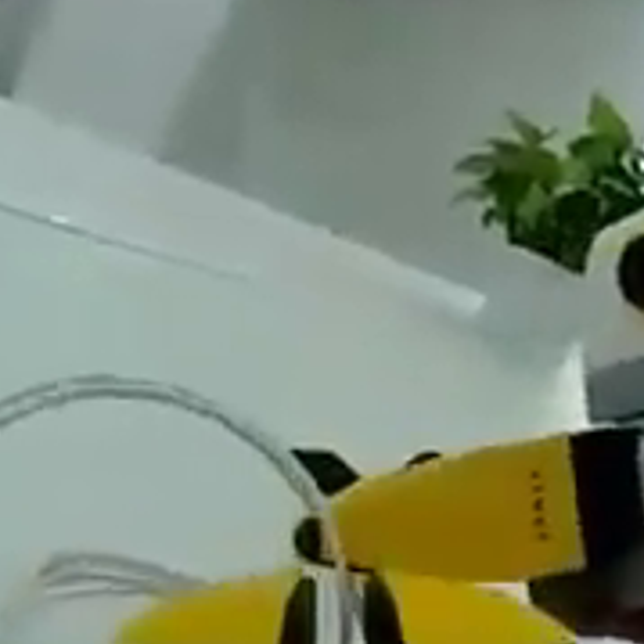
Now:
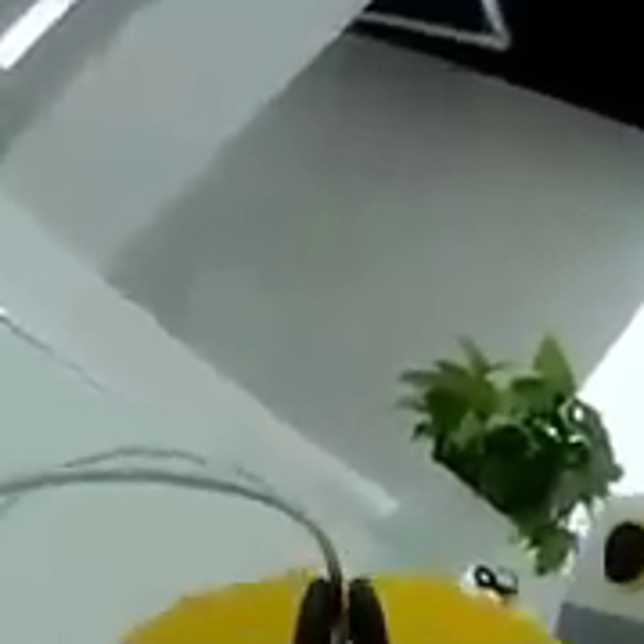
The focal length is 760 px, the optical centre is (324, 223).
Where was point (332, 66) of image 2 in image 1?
out of view
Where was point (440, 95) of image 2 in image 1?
out of view
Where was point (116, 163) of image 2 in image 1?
[133, 48]
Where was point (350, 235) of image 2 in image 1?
[382, 51]
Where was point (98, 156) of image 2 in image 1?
[113, 46]
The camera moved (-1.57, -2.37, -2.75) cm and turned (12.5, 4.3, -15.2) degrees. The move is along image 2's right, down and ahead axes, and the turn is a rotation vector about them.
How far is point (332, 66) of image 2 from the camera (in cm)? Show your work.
Match in image 1: out of view, so can't triangulate
Depth ~ 392.9 cm
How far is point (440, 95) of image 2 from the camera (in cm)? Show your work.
Match in image 1: out of view, so can't triangulate
Depth ~ 341.8 cm
